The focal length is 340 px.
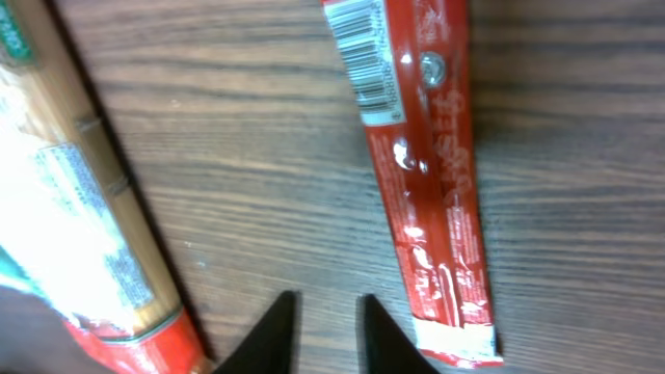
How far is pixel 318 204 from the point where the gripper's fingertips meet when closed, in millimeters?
42

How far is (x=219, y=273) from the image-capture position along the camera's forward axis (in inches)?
6.59

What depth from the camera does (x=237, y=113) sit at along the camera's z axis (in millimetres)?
116

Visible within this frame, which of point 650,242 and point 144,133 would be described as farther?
point 144,133

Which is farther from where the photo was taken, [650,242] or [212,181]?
[212,181]

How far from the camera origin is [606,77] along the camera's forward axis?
0.264 feet

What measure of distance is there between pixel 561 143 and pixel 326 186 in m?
0.072

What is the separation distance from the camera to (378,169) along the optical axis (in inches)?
4.01

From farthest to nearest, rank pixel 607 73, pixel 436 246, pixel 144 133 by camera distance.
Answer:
pixel 144 133 > pixel 436 246 > pixel 607 73

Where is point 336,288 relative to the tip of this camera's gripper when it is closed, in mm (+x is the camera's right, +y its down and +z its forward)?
(3, 10, 53)

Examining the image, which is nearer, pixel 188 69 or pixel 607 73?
pixel 607 73

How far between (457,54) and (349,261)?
0.088m

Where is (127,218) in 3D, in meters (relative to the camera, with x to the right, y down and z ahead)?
(-0.087, 0.014, 0.143)

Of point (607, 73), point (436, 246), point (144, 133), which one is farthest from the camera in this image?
point (144, 133)

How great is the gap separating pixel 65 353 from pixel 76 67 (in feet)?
0.964

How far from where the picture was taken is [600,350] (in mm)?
123

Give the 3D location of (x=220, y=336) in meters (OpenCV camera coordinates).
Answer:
(-0.064, 0.089, 0.199)

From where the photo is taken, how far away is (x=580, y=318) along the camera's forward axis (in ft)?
0.389

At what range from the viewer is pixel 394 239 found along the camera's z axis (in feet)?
0.378

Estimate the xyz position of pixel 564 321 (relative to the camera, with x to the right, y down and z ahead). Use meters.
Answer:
(0.086, 0.049, 0.121)

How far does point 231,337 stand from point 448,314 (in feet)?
0.432

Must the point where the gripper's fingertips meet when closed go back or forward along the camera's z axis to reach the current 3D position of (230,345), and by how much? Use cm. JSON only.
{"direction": "back", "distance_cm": 3.2}

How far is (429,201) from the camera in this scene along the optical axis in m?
0.099

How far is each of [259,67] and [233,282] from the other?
0.109m

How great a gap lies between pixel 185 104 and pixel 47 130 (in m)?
0.047

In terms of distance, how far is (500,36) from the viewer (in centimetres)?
8.3

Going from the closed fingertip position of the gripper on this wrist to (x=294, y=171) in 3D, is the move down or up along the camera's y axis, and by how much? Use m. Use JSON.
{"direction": "up", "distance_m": 0.040}
